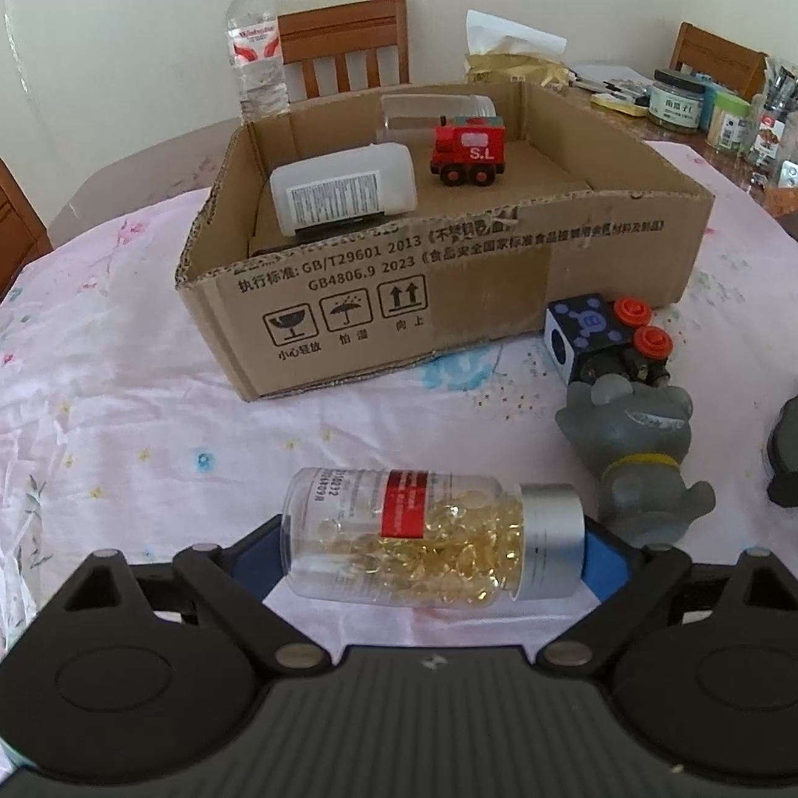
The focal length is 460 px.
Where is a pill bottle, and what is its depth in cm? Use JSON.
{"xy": [429, 541], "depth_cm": 12.3}
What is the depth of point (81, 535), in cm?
16.7
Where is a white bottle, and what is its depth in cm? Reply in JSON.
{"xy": [344, 188], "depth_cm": 23.5}
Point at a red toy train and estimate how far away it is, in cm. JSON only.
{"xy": [470, 151], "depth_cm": 28.1}
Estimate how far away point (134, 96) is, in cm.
83.7
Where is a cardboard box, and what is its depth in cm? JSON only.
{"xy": [439, 277], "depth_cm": 18.2}
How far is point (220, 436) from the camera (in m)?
0.202
